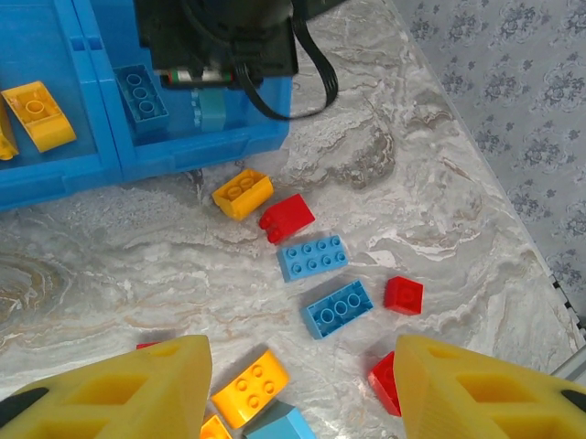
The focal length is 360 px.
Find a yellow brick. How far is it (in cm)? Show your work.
Location: (243, 193)
Edges: (221, 210), (269, 176)
Apparent size = √((269 - 221)² + (210 - 176)²) = 59 px
Actual size ≈ 5.4 cm
Distance from the camera = focal length · actual size / apparent size = 360 · 5.4 / 59 = 32.9 cm
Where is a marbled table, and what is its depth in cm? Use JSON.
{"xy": [430, 183], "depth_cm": 46.1}
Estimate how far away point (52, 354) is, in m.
0.270
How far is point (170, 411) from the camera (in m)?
0.068
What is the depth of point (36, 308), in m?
0.276
